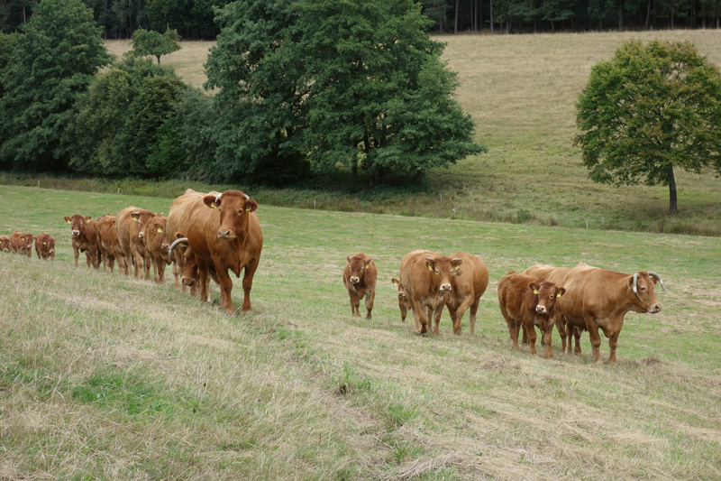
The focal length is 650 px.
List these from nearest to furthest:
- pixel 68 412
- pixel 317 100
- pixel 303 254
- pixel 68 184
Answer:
pixel 68 412 < pixel 303 254 < pixel 317 100 < pixel 68 184

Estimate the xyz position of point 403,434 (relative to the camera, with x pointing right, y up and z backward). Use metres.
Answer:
(0.38, -1.70, -5.70)

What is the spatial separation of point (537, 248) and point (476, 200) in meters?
14.4

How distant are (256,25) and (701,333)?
1613 inches

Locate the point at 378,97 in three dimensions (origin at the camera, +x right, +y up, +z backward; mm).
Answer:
(1271, 10366, -47031)

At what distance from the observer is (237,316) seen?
10.9m

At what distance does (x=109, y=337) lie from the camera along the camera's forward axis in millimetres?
6711

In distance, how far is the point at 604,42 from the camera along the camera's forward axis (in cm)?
7950

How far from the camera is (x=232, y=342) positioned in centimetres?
820

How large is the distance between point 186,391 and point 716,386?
983cm

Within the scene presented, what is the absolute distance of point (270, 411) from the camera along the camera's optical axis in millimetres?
5590

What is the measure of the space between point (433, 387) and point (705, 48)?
75592mm

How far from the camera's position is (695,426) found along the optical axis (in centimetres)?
852

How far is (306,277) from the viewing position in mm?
23625

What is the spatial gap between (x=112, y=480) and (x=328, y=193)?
44620 millimetres

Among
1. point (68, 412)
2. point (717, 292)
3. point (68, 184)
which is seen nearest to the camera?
point (68, 412)

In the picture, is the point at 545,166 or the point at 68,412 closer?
the point at 68,412

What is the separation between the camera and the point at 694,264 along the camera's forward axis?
26219 mm

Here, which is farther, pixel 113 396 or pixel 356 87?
pixel 356 87

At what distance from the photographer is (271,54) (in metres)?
47.8

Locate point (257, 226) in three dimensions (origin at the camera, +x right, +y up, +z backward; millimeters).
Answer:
(-1927, 252, -12141)

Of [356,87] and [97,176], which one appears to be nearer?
[356,87]

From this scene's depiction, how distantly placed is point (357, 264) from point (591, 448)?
32.0 feet
